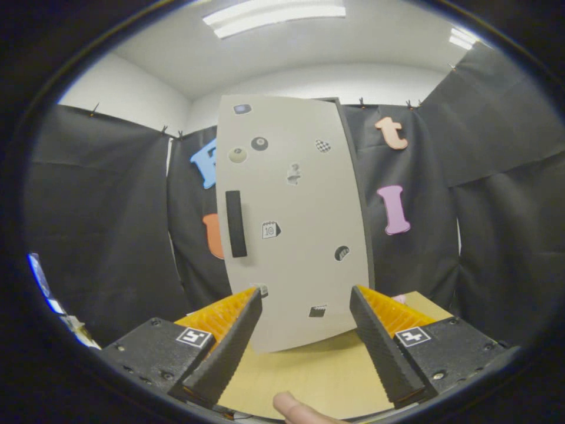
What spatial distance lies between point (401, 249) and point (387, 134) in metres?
0.80

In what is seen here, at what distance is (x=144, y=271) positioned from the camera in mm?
856

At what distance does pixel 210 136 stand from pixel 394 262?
4.964 ft

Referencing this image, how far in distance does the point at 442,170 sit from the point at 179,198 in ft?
5.61

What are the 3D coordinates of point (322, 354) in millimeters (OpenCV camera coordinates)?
(113, 524, 448)

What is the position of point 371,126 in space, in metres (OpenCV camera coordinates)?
(0.544, -0.627, 1.016)

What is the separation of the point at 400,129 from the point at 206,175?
1298mm

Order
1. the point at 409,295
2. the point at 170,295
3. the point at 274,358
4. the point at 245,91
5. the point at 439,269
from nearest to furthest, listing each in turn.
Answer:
the point at 274,358
the point at 409,295
the point at 439,269
the point at 170,295
the point at 245,91

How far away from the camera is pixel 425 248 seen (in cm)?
85.3

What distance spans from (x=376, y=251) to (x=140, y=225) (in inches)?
53.87

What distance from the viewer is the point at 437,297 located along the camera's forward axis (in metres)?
0.78

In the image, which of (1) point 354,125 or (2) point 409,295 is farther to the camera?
(1) point 354,125

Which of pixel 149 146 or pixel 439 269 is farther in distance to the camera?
pixel 149 146

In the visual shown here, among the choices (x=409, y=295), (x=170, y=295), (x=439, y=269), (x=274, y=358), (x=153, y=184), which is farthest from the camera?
(x=153, y=184)

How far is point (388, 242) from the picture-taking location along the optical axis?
91.7 centimetres

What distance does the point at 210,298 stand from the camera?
1.05 m

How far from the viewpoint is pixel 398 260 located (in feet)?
2.93

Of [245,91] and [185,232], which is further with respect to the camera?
[245,91]

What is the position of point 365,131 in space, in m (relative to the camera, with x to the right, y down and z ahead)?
(0.498, -0.583, 1.027)

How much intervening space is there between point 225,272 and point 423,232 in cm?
116.6

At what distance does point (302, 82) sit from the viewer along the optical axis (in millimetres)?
1588

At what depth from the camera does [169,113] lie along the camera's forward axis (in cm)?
158.6

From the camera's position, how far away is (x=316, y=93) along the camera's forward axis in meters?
1.52
